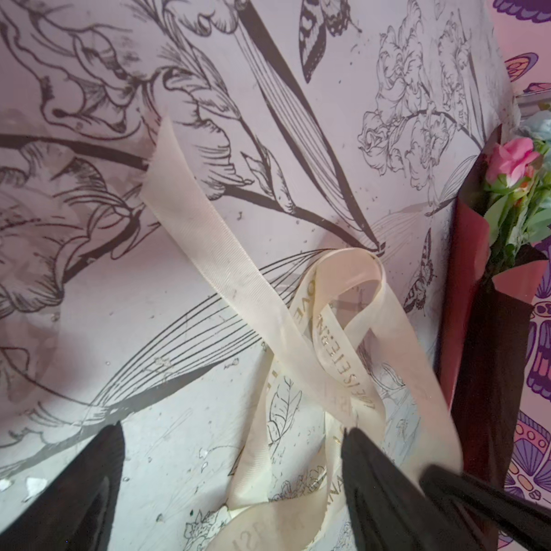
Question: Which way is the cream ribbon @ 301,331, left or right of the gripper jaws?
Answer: Pretty sure it's right.

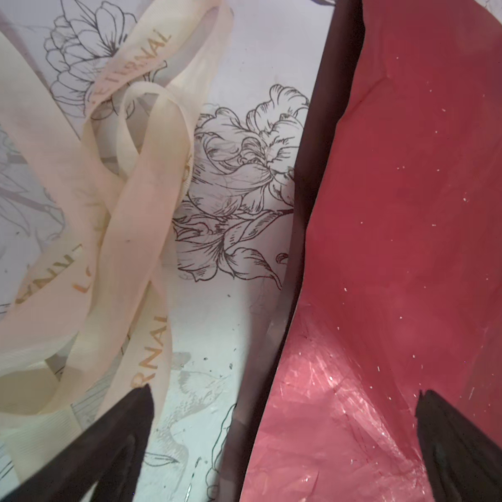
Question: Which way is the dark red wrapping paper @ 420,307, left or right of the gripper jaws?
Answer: Pretty sure it's right.

